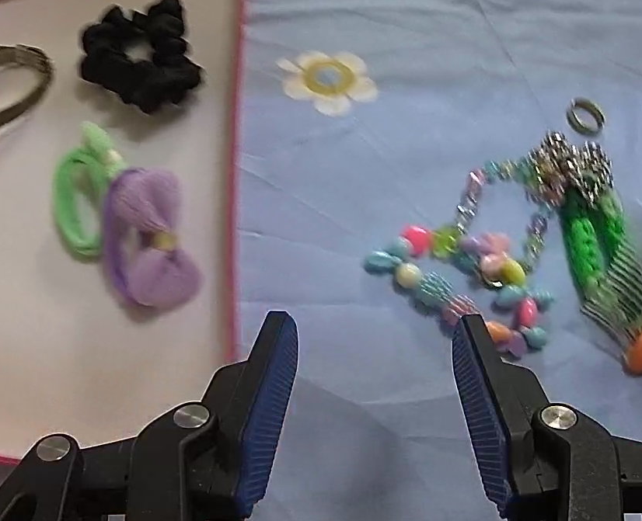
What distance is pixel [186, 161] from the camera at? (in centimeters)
20.5 cm.
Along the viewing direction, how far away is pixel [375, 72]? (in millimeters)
235 mm.
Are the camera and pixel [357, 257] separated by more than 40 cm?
No.
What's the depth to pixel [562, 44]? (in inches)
10.4 in.
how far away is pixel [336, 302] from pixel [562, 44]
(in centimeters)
23.1 cm.
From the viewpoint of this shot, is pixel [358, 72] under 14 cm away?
No.
